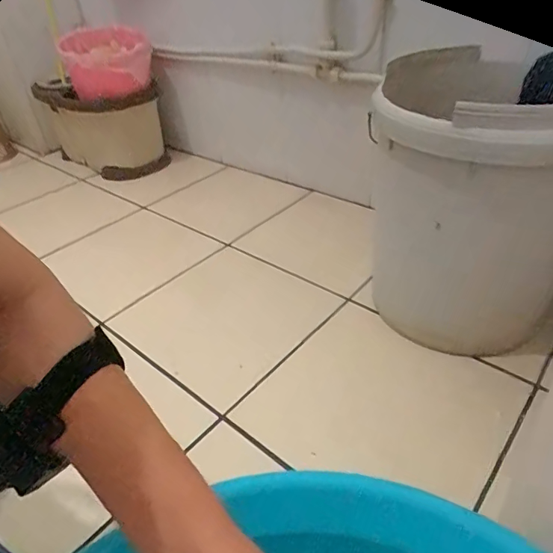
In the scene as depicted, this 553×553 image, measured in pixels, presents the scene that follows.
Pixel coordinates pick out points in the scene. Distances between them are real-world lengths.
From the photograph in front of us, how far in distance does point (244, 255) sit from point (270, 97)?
44.9 cm

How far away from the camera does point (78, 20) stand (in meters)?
1.349

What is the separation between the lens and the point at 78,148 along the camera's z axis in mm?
1390

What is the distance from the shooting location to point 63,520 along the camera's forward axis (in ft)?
1.622

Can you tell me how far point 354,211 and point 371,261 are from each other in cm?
15.8

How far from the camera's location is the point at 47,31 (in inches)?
52.89

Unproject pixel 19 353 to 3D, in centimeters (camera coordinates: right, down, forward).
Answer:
(-16.4, 4.9, 27.9)

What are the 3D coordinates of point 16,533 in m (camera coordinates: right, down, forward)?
(-0.284, 0.281, 0.478)

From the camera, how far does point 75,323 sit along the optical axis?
11.74 inches

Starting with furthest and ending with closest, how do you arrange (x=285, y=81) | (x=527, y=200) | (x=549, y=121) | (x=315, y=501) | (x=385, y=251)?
1. (x=385, y=251)
2. (x=285, y=81)
3. (x=527, y=200)
4. (x=549, y=121)
5. (x=315, y=501)

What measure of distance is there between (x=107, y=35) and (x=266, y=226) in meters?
0.703

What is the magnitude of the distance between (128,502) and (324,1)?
33.93 inches

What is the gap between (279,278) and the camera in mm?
893

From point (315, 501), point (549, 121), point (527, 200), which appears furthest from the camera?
point (527, 200)

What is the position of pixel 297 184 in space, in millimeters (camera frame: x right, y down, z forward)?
(61, -264, 1253)

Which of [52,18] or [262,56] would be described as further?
[52,18]

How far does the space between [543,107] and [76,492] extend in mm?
640

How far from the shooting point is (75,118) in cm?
137.0

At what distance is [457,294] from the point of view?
0.998 m

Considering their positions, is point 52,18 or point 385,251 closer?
point 385,251

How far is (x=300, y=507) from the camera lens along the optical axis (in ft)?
1.134

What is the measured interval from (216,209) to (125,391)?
1228mm

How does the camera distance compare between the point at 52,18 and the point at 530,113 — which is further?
the point at 52,18
